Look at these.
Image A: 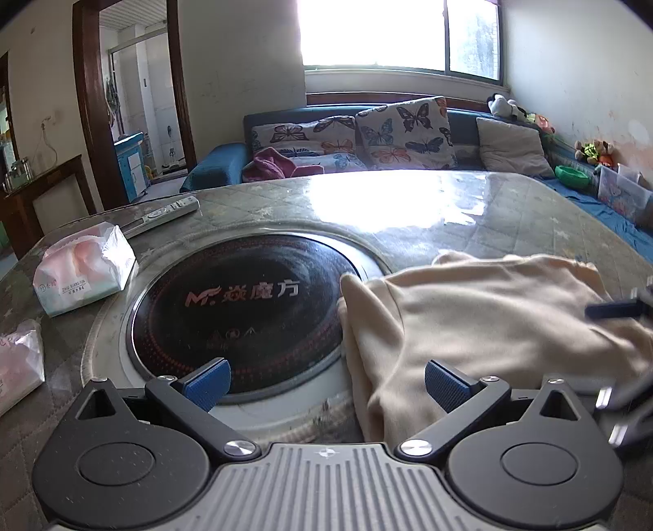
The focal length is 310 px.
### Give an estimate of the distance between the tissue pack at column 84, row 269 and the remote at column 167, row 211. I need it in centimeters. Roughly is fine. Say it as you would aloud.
Twenty centimetres.

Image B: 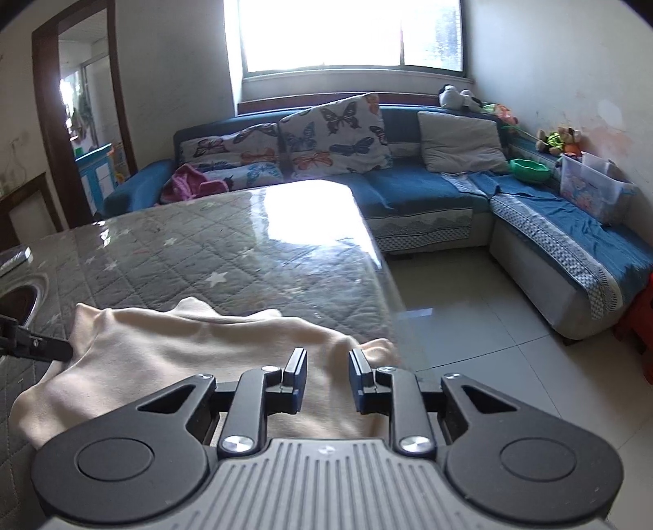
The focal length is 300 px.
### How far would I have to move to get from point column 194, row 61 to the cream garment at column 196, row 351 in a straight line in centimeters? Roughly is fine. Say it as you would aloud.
Two hundred three centimetres.

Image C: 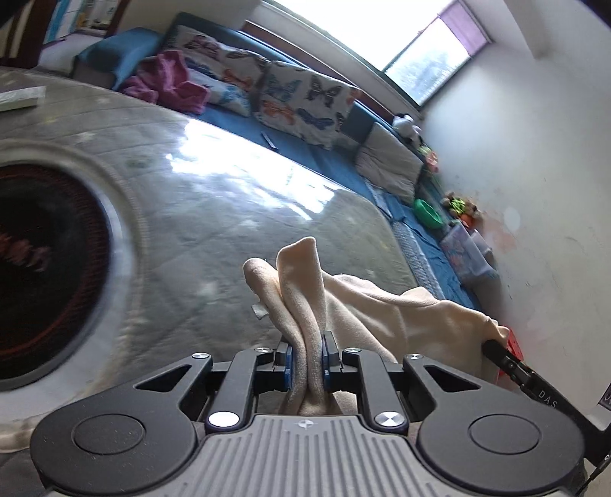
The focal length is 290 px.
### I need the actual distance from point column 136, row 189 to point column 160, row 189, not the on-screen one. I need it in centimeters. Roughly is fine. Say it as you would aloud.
Three centimetres.

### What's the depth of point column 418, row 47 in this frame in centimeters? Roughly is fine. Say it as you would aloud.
Two hundred one centimetres.

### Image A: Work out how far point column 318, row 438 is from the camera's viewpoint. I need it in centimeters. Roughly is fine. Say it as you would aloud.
Sixteen centimetres.

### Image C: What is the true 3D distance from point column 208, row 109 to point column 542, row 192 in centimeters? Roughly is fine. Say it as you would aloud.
Two hundred twenty-six centimetres.

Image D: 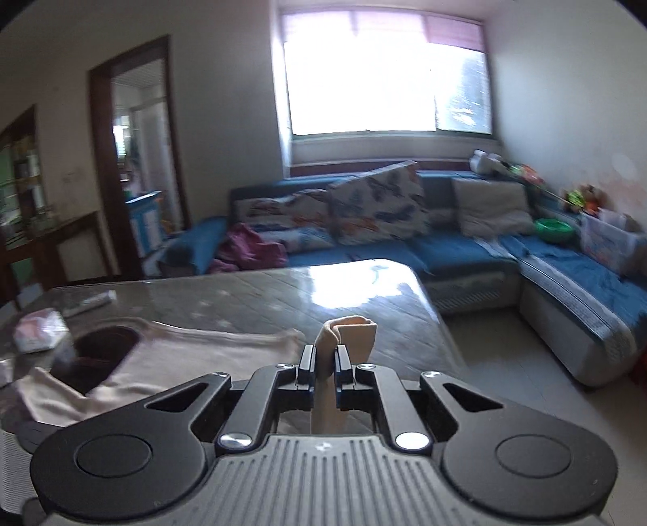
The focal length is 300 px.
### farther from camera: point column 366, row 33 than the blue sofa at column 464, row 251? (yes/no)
Yes.

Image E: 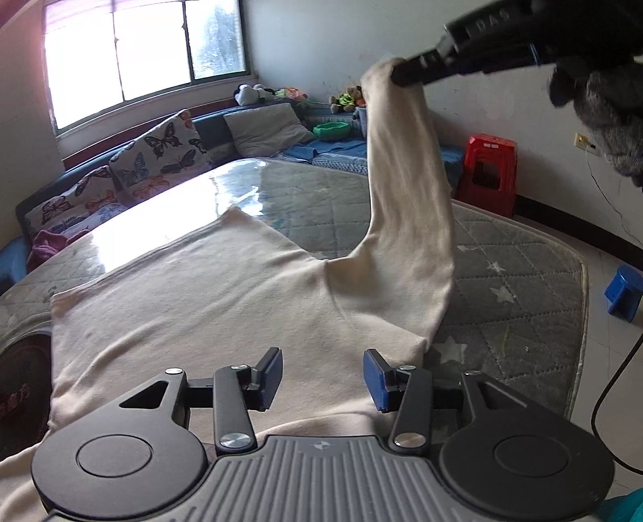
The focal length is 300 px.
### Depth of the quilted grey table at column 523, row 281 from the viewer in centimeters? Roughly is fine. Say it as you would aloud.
Twenty-four centimetres.

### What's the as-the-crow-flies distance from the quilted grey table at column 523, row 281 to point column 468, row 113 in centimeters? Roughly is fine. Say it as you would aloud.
One hundred eighty-eight centimetres.

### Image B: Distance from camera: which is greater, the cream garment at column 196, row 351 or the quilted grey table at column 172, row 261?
The quilted grey table.

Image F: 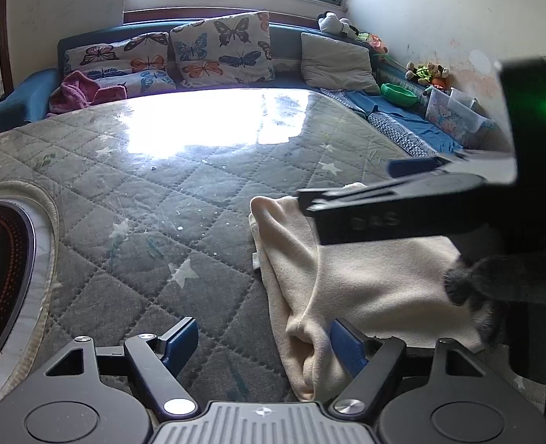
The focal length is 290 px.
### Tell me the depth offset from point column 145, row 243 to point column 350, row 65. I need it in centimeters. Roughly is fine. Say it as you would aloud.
One hundred sixty-three centimetres.

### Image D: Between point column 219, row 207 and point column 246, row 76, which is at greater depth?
Point column 219, row 207.

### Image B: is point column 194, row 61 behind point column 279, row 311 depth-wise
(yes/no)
Yes.

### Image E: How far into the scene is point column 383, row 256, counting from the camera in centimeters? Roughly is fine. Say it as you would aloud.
Twenty-five centimetres.

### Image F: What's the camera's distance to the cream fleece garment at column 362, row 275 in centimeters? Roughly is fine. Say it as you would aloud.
Nineteen centimetres.

